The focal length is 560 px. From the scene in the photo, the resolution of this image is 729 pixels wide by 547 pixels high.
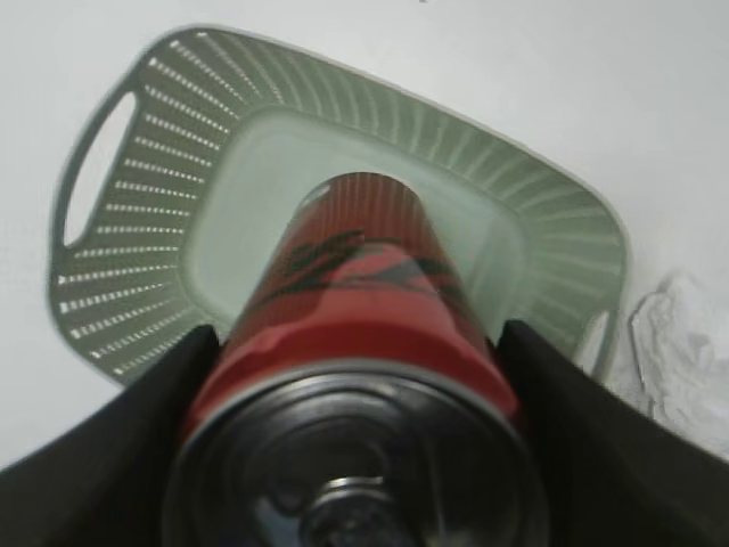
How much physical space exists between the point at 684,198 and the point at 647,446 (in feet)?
0.777

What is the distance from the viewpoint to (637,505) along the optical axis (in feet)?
0.201

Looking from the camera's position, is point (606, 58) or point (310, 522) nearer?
point (310, 522)

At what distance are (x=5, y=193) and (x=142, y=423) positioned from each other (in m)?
0.311

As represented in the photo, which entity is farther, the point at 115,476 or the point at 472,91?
the point at 472,91

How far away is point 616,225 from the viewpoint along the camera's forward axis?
0.668ft

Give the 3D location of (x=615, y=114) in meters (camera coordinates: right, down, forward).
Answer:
(0.122, -0.068, 0.276)

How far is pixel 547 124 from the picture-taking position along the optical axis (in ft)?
0.923

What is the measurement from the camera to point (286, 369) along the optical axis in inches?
3.07

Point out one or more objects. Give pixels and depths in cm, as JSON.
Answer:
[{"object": "cola", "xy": [366, 284], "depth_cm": 10.0}, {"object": "basket", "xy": [127, 275], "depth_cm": 27.0}]

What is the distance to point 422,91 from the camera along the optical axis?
0.950ft

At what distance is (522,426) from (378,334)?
1.00 inches

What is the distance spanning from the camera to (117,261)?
0.263 m

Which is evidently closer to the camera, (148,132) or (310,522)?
(310,522)

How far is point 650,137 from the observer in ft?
0.900

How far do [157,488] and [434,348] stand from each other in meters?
0.046

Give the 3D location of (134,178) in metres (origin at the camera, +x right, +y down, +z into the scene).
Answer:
(-0.103, -0.033, 0.250)

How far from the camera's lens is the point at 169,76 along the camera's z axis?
9.21 inches
